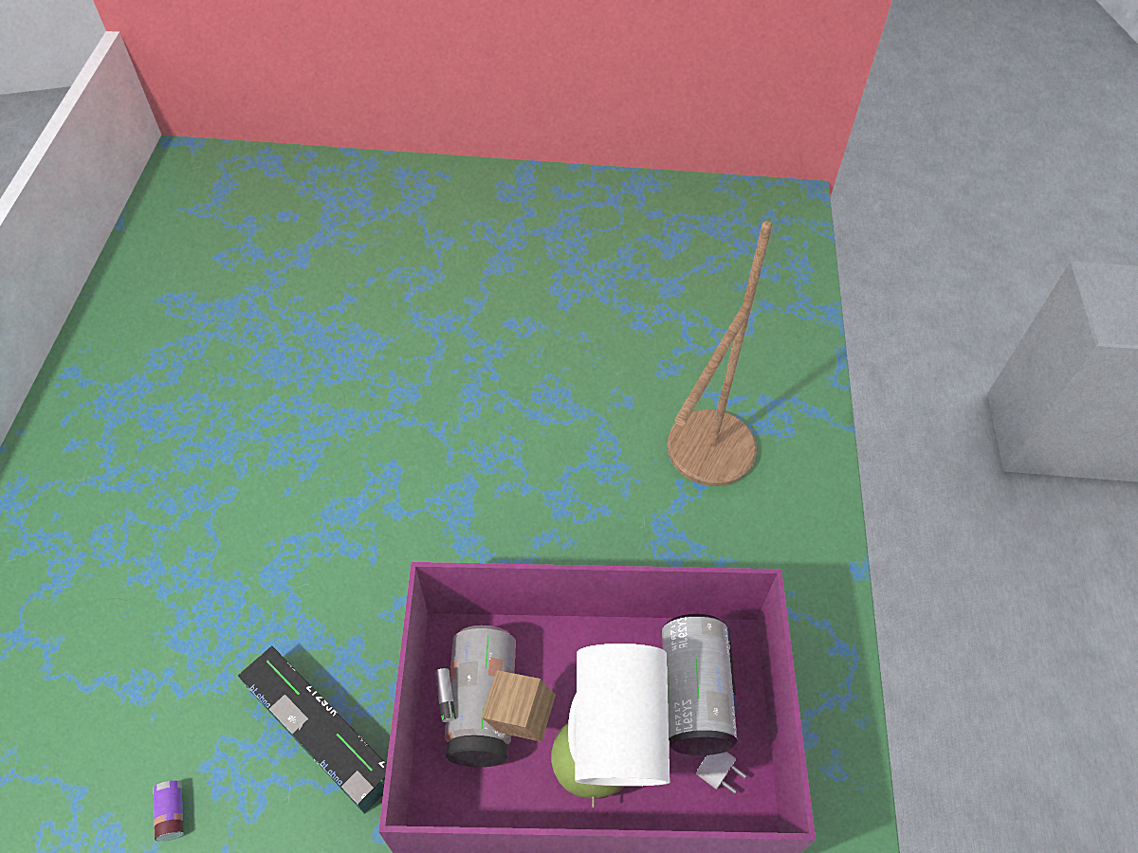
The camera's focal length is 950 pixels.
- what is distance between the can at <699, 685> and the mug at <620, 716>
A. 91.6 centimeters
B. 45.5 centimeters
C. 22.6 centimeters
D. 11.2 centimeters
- D. 11.2 centimeters
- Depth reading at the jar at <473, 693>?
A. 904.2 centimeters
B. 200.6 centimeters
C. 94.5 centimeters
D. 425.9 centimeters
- C. 94.5 centimeters
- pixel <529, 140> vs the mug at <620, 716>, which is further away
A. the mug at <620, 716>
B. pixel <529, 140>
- B. pixel <529, 140>
